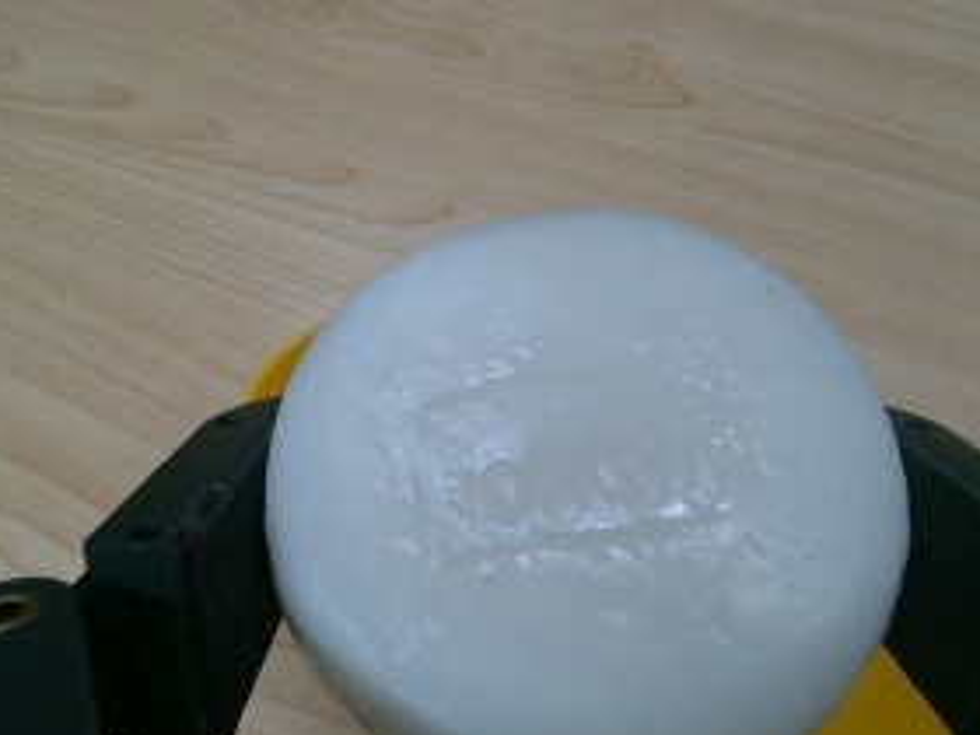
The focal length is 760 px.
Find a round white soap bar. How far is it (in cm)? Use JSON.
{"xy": [589, 498], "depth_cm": 7.1}
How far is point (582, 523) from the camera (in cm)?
7.1
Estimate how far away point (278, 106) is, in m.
0.235
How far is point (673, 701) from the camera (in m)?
0.066
